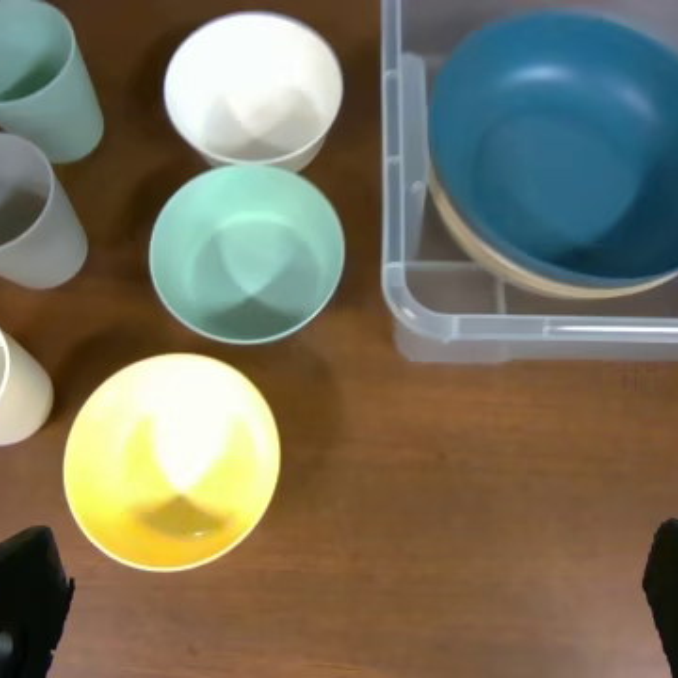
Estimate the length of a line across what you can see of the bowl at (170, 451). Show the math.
Real span ≈ 12.0 cm
Edges: (172, 355), (172, 569)
Span in pixels = 569 − 355 = 214 px
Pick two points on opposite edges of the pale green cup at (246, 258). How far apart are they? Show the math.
Real span ≈ 11.4 cm
Edges: (246, 166), (246, 343)
Span in pixels = 343 − 166 = 177 px
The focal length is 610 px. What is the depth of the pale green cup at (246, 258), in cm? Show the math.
Depth = focal length × real span ÷ span in pixels = 610 × 11.4 ÷ 177 = 39.3 cm
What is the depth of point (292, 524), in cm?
37.8
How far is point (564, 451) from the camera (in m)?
0.40
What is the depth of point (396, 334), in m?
0.40
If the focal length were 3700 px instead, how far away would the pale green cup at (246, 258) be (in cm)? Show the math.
Depth = focal length × real span ÷ span in pixels = 3700 × 11.4 ÷ 177 = 238.3 cm
